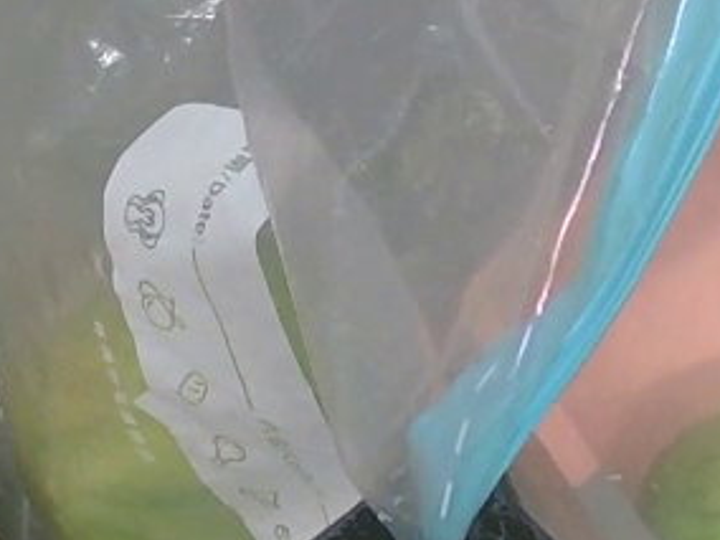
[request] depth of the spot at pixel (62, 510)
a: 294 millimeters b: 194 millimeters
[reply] a
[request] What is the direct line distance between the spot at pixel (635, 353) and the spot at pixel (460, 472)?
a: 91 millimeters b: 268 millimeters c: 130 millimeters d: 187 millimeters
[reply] b
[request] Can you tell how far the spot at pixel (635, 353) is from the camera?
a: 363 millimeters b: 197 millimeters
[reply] a
